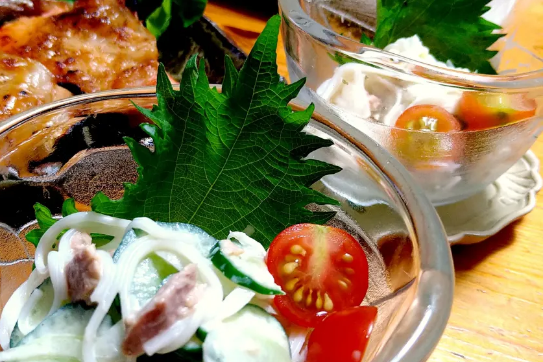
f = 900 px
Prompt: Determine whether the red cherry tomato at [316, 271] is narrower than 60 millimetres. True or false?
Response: True

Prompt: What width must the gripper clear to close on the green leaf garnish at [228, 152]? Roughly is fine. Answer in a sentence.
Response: The physical width of the green leaf garnish at [228, 152] comes out to 65 millimetres.

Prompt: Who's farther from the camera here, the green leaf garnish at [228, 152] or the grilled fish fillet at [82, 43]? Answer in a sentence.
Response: Of the pair the green leaf garnish at [228, 152] and the grilled fish fillet at [82, 43], the one farther out is the grilled fish fillet.

